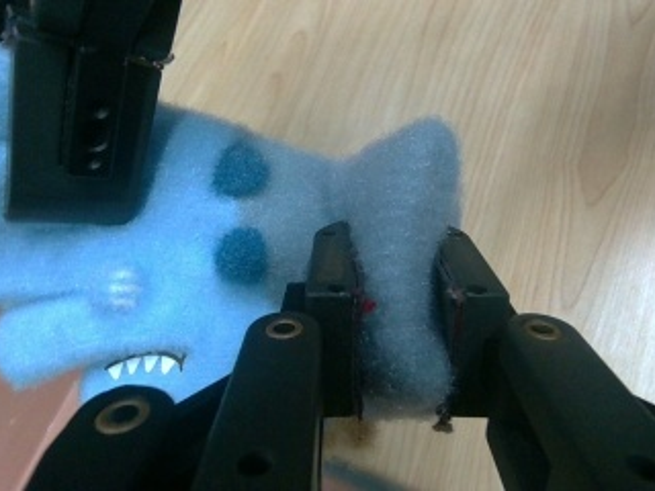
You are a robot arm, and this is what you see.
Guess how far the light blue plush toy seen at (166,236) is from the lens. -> 9.6 centimetres.
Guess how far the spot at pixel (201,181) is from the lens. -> 9.7 centimetres.
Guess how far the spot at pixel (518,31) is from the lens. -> 28.3 centimetres.
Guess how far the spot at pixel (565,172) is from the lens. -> 23.7 centimetres.
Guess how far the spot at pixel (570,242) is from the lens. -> 22.2 centimetres.
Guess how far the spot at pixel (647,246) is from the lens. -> 21.0 centimetres.
